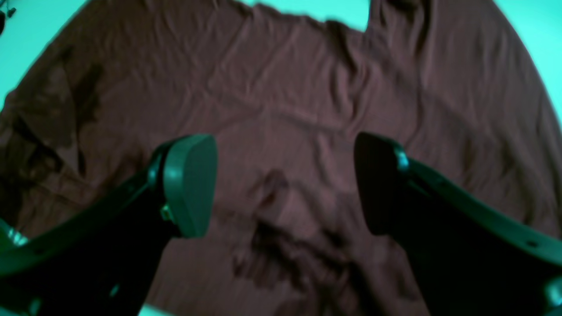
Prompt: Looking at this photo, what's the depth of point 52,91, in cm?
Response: Approximately 29.7 centimeters.

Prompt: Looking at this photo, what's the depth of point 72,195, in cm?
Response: Approximately 25.9 centimeters.

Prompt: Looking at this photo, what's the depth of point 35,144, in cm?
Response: Approximately 27.5 centimeters.

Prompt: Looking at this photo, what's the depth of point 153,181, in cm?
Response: Approximately 7.4 centimeters.

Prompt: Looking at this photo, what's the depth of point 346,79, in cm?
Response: Approximately 29.1 centimeters.

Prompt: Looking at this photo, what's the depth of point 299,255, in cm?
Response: Approximately 25.1 centimeters.

